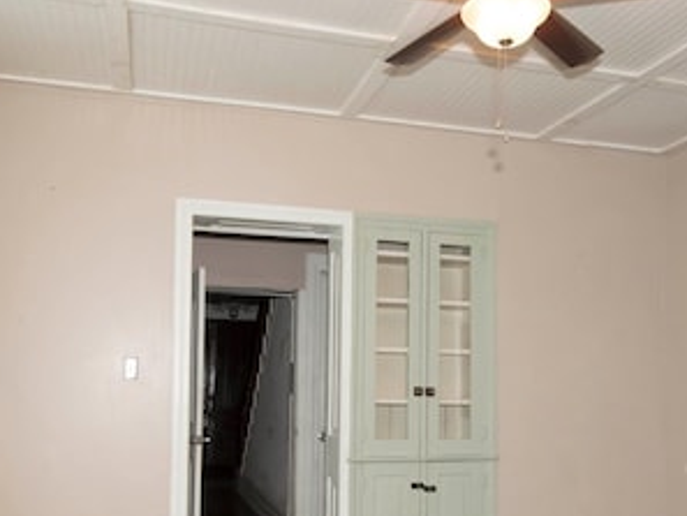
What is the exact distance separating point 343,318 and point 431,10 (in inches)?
74.8

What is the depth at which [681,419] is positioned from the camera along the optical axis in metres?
4.74

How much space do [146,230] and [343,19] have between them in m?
1.67

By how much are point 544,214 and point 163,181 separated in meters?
2.48

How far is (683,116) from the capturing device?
444 centimetres

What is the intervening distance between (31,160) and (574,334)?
3511mm

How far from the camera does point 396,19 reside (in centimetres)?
337

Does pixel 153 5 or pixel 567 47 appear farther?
pixel 153 5

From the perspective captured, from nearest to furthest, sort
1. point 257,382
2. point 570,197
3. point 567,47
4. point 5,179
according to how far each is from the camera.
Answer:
point 567,47
point 5,179
point 570,197
point 257,382

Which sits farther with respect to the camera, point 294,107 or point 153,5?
point 294,107

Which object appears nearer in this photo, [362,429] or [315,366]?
[362,429]

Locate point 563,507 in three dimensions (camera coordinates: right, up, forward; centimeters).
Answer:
(146, -165, 455)

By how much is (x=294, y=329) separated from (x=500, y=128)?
2410 mm

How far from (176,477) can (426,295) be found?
186 centimetres

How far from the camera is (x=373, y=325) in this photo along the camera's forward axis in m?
4.45

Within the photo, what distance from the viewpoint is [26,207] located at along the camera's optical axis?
4085 mm

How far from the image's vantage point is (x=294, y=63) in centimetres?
385

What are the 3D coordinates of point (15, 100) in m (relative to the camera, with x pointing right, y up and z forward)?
(-1.80, 0.84, 4.16)

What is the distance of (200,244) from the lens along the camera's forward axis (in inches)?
232

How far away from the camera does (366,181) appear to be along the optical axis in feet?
15.1

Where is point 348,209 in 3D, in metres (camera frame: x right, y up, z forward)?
(0.03, 0.29, 4.52)

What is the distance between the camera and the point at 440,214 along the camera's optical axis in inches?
184

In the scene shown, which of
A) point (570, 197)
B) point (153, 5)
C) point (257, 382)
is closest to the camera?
point (153, 5)
